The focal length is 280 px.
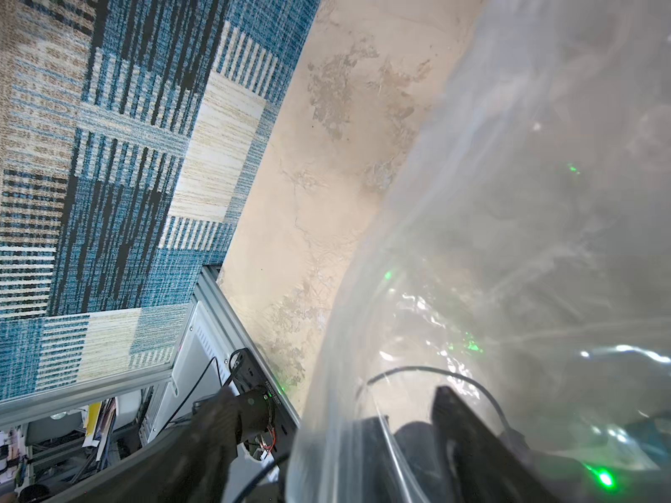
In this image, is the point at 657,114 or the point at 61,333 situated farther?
the point at 61,333

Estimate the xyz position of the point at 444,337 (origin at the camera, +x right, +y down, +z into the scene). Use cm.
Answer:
(11.7, 8.7, 30.5)

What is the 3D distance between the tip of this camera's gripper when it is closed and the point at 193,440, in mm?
43

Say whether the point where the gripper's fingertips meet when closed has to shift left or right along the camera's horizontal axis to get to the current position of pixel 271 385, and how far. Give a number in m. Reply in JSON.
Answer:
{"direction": "left", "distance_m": 0.109}

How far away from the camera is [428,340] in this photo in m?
0.316

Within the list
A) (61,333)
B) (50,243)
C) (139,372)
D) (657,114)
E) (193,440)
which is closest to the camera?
(193,440)

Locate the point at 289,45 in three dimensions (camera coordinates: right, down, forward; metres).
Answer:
(-0.083, -0.350, 0.508)

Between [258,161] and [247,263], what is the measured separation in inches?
8.14

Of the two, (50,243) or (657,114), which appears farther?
(50,243)

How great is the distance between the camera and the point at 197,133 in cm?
48.8

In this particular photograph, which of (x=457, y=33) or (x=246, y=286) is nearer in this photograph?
(x=457, y=33)

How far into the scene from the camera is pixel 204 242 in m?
0.616

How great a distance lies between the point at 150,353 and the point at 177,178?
0.419 meters

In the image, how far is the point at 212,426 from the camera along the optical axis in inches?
3.53

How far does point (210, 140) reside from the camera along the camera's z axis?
0.508m

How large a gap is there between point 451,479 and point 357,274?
0.294m

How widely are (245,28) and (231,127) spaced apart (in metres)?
0.147

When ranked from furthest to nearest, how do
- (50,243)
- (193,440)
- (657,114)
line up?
1. (50,243)
2. (657,114)
3. (193,440)

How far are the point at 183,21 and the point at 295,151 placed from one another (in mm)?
223

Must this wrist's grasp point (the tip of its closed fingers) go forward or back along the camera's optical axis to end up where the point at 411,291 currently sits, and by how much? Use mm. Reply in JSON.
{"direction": "forward", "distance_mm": 236}

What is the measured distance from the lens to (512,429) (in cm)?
26.5

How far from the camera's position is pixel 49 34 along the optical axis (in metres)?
0.326

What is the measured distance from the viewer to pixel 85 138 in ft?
1.301

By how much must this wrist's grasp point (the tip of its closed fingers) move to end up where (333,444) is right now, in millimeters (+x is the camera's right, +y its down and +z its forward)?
(-1, 23, 18)

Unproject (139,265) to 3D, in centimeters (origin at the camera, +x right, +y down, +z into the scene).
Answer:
(-38.4, 2.5, 54.8)

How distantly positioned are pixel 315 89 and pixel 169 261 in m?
0.433

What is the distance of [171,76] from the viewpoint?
16.58 inches
